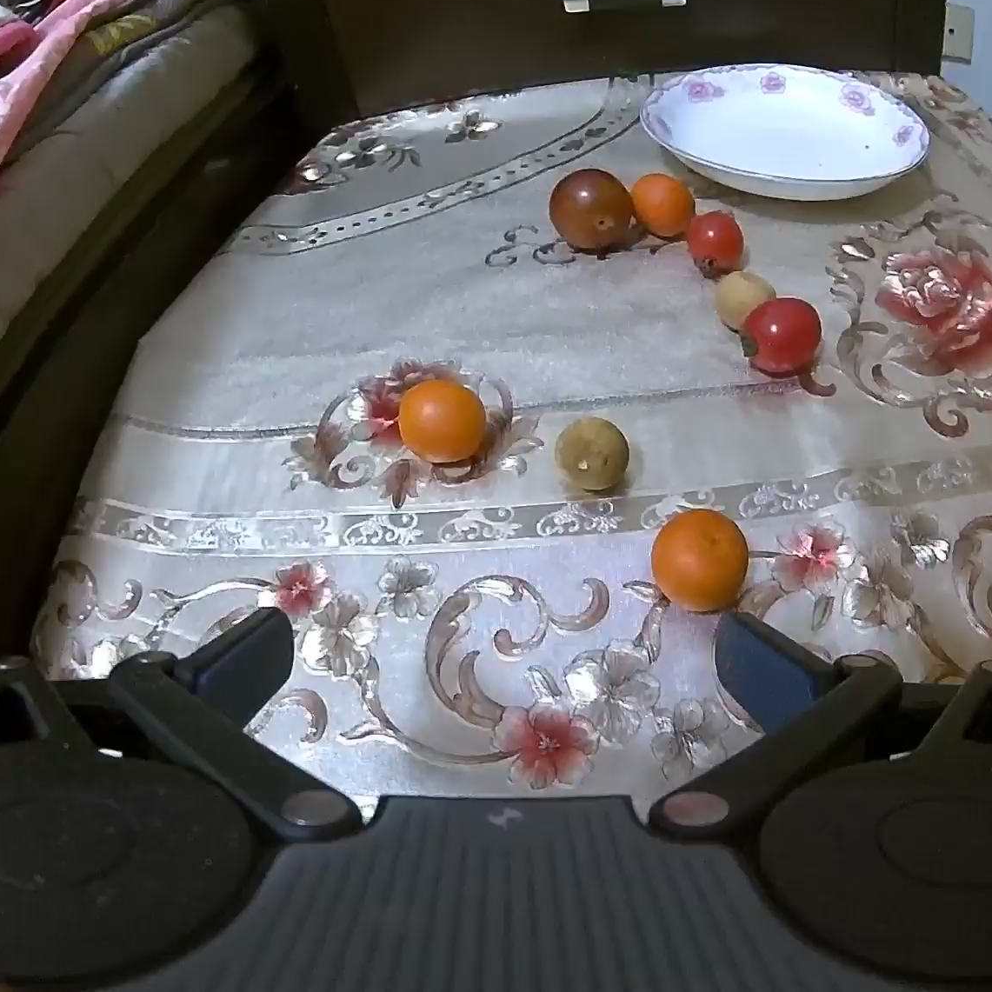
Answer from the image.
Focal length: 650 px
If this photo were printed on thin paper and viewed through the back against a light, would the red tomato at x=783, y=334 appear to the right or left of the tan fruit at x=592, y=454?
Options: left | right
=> left
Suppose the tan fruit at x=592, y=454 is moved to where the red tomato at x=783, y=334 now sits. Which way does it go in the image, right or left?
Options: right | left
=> right
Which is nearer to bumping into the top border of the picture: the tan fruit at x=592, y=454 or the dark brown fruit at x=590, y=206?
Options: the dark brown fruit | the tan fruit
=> the dark brown fruit
